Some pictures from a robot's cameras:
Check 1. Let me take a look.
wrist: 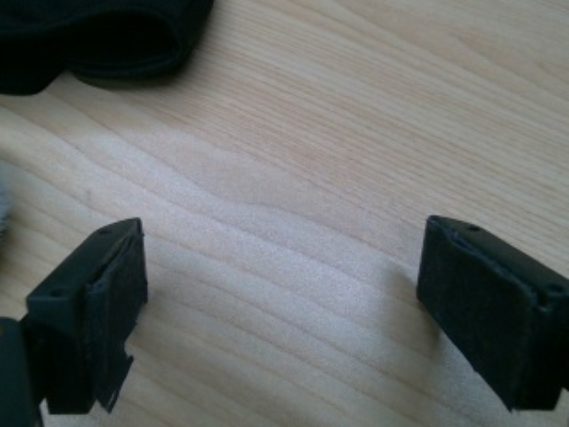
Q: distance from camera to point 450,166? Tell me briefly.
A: The camera is separated from point 450,166 by 13.5cm.
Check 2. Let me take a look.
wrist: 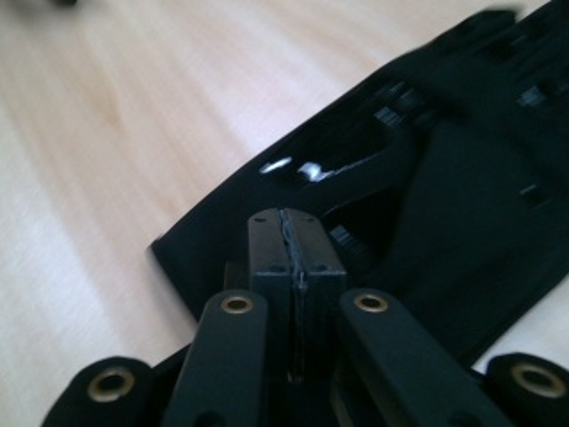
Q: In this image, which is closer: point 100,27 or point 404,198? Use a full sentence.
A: Between point 100,27 and point 404,198, the one closer to the camera is point 404,198.
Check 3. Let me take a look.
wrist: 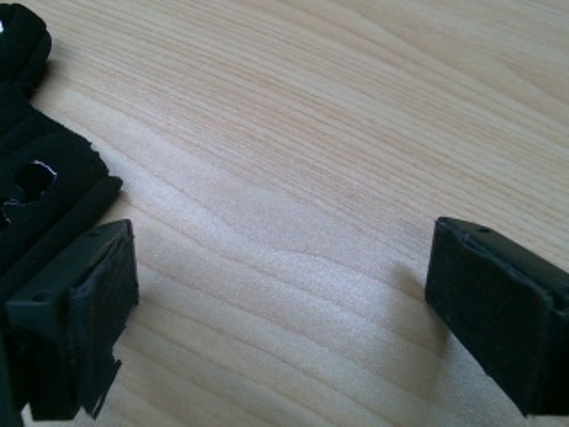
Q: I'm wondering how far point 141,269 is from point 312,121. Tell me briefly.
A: Straight-line distance, point 312,121 to point 141,269: 7.5cm.
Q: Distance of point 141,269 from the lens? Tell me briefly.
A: The camera sees point 141,269 at a depth of 10.5cm.
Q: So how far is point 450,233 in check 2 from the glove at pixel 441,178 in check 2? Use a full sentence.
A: Going straight from point 450,233 in check 2 to the glove at pixel 441,178 in check 2 covers 2.3cm.
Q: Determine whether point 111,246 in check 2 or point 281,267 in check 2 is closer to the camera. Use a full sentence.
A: Of the two, point 111,246 in check 2 and point 281,267 in check 2, the one nearest the camera is point 281,267 in check 2.
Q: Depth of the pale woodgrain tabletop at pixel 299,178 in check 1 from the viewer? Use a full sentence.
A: The pale woodgrain tabletop at pixel 299,178 in check 1 sits 12.6cm from the camera.
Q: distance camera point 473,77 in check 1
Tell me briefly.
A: Point 473,77 in check 1 sits 15.8cm from the camera.
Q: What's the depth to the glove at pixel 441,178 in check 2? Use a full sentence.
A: The glove at pixel 441,178 in check 2 lies at roughly 13.5cm from the camera.
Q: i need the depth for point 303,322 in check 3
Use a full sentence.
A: The range from the camera to point 303,322 in check 3 is 10.3cm.
